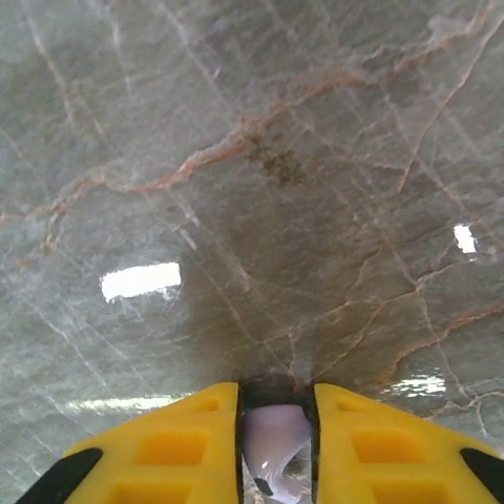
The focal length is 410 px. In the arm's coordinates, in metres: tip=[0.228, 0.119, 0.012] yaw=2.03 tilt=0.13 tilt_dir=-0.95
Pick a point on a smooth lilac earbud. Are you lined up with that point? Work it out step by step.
Smooth lilac earbud: pixel (278, 431)
Going straight down, the gripper lands at: (280, 402)
Offset right in the image ≈ 0.000 m
Offset up in the image ≈ -0.002 m
Image right, in the arm's axes = (cos(yaw), sin(yaw)) = (cos(2.03), sin(2.03)) = (-0.443, 0.896)
Image up, in the arm's axes = (-sin(yaw), cos(yaw)) = (-0.896, -0.443)
Move = offset right × image right + offset up × image up = 0.000 × (-0.443, 0.896) + (-0.002) × (-0.896, -0.443) = (0.002, 0.001) m
Target = tip + move = (0.228, 0.119) + (0.002, 0.001) = (0.230, 0.120) m
Length of the move = √(0.002² + 0.001²) = 0.002 m
Lined up (within 0.02 m)? 0.002 < 0.02, so yes
